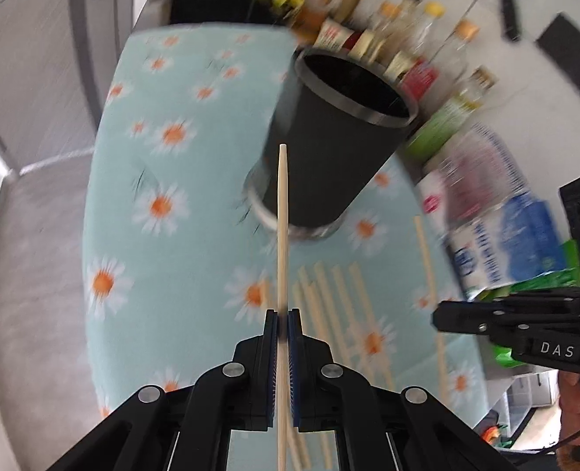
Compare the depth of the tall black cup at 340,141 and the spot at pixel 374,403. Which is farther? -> tall black cup at 340,141
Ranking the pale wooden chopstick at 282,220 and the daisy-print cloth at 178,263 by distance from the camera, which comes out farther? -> daisy-print cloth
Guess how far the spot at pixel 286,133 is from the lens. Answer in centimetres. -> 19.5
